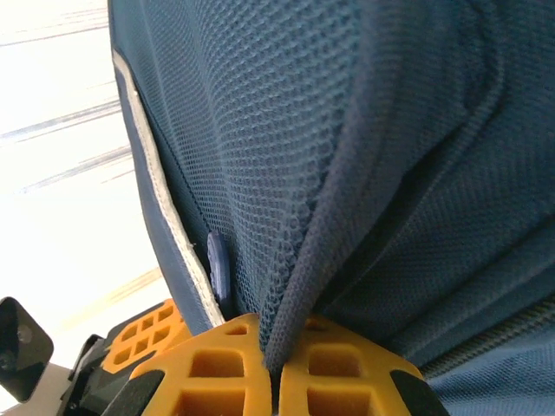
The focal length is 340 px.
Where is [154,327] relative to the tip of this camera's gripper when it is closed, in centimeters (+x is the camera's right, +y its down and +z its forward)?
(-6.9, 3.5, 10.0)

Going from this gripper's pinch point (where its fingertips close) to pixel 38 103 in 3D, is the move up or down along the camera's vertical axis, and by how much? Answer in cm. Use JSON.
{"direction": "up", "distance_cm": 17.1}

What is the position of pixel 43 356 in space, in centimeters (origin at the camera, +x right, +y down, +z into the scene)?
(-12.9, 8.4, 18.9)

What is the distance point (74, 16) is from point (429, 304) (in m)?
0.553

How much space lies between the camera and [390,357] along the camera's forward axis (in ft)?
0.220

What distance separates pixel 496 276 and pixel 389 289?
0.023 meters

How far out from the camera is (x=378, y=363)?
2.56 inches

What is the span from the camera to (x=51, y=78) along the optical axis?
0.455 metres

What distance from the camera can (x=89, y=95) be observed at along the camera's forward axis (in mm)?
486

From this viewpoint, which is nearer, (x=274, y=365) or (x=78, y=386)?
(x=274, y=365)

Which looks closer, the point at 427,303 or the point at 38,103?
the point at 427,303

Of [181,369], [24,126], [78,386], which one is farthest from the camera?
[24,126]

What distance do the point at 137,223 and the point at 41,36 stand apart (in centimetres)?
29.3

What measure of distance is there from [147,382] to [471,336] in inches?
3.08

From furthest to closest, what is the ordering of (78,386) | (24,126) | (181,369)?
(24,126) → (78,386) → (181,369)

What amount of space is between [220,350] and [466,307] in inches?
2.21

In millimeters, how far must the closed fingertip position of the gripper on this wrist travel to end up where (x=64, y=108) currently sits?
509

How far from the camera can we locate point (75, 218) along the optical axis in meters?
0.518

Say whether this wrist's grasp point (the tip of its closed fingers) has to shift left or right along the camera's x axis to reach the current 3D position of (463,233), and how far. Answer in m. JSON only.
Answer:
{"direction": "right", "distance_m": 0.041}

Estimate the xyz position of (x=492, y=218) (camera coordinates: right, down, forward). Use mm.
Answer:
(47, 3, 73)

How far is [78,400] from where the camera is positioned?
0.585 ft

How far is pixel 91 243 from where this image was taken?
21.36 inches

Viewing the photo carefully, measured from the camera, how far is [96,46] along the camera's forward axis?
0.474 metres

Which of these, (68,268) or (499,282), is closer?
(499,282)

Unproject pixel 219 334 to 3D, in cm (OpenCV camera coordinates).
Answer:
(-1.3, 2.9, 7.8)

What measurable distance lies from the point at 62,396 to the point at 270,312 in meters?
0.191

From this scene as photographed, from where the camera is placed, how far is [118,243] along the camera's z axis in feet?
1.865
